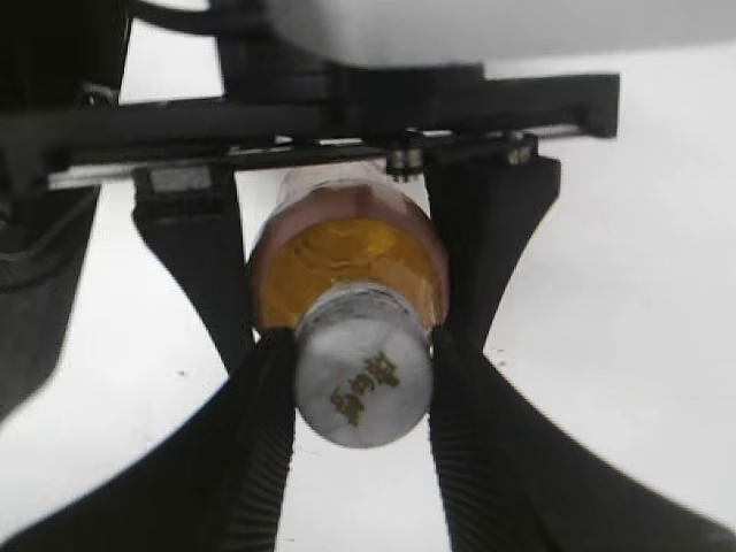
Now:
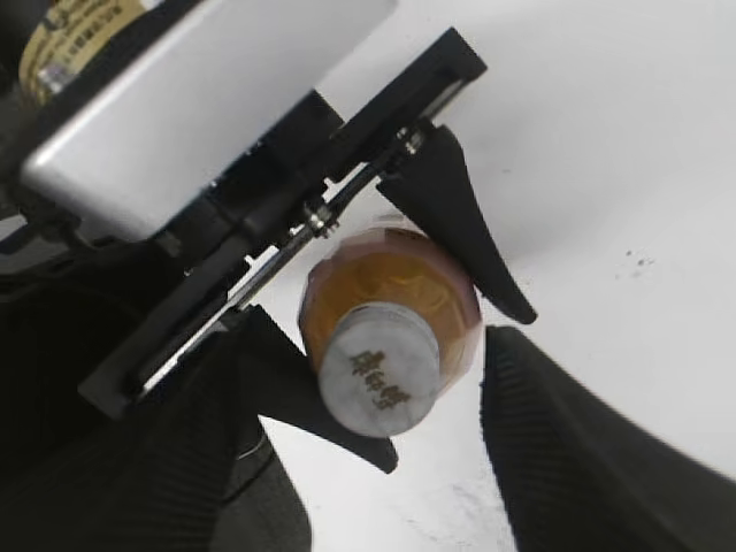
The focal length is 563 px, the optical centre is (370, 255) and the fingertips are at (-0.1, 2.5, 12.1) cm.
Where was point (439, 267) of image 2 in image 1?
[441, 274]
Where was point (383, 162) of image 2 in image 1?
[485, 152]
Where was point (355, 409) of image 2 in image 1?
[326, 409]
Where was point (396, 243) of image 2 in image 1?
[418, 227]
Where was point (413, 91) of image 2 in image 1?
[546, 108]
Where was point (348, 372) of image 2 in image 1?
[344, 371]
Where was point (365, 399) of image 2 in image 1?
[339, 403]
